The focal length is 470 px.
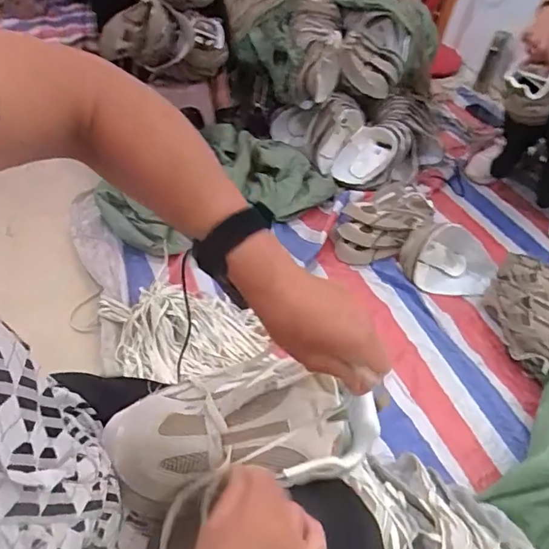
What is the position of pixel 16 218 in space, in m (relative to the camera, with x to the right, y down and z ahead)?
(-0.698, -0.151, 1.251)

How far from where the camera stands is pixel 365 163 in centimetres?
143.5

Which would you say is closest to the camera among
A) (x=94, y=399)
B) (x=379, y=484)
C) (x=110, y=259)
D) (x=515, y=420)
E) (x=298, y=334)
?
(x=298, y=334)

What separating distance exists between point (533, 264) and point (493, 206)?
1.329 ft

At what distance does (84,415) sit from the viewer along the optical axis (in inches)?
17.11

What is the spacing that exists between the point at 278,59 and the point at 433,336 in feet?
3.381

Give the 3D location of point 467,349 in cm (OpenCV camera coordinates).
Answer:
(43.8, 17.1, 107.2)

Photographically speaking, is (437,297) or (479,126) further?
(479,126)

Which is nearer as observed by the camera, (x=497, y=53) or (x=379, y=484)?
(x=379, y=484)

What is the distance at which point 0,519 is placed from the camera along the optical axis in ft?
0.808

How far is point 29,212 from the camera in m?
1.258

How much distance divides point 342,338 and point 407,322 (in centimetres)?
80.0

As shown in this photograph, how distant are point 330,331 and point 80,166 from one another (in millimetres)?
1127

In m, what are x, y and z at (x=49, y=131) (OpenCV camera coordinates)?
(-0.149, -0.095, 0.306)

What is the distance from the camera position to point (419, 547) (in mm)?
701

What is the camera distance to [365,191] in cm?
139.6

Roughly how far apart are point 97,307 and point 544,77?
3.864 feet

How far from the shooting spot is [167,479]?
415 mm

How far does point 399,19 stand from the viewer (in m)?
1.431

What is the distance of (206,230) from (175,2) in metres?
1.139

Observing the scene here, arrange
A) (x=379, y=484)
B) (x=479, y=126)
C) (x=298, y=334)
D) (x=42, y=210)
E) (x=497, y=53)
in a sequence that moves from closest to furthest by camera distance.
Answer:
(x=298, y=334)
(x=379, y=484)
(x=42, y=210)
(x=479, y=126)
(x=497, y=53)

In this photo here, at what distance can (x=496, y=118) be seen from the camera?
176.1 centimetres
